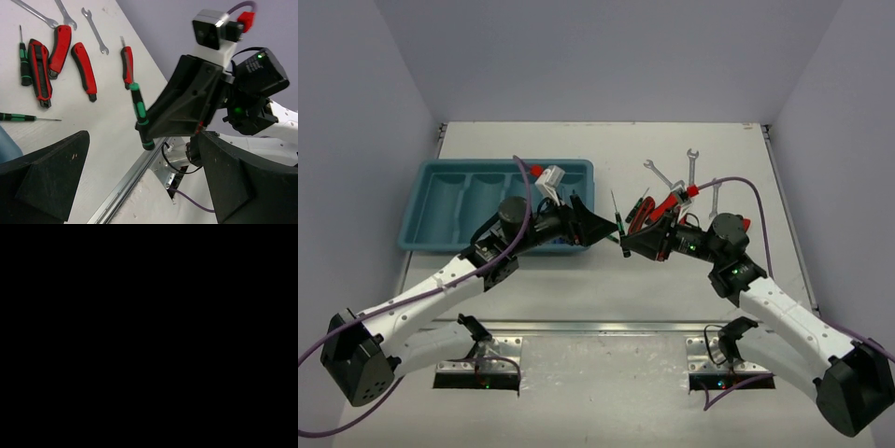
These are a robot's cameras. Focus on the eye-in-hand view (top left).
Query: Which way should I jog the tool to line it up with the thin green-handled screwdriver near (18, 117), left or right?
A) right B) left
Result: B
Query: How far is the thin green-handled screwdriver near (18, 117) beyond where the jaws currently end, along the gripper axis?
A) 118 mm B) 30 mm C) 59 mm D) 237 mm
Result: A
